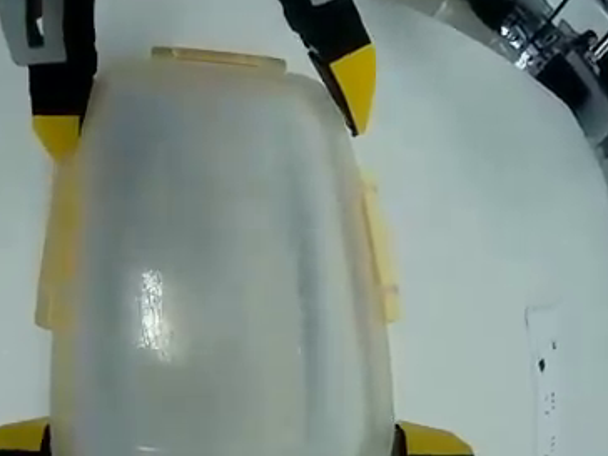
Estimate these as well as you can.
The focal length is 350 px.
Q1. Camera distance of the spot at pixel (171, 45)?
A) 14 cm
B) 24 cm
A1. B

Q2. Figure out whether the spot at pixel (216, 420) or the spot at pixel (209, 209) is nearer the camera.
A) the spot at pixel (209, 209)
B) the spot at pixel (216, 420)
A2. B

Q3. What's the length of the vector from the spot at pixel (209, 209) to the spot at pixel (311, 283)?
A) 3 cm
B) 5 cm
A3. B

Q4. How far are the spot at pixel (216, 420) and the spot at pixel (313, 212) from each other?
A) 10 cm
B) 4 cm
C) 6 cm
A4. A

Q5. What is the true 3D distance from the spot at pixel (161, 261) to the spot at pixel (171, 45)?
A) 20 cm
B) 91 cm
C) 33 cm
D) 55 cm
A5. A

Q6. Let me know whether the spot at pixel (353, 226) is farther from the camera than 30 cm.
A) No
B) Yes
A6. A

